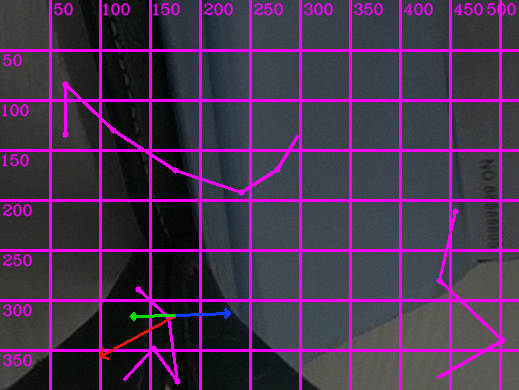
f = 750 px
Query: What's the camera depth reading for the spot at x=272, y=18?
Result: 127 mm
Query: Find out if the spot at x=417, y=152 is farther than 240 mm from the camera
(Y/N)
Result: N
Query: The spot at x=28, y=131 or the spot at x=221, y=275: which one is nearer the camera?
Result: The spot at x=28, y=131
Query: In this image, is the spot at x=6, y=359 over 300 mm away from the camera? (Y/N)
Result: N
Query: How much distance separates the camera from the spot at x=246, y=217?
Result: 141 mm
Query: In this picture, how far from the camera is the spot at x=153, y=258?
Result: 135 mm
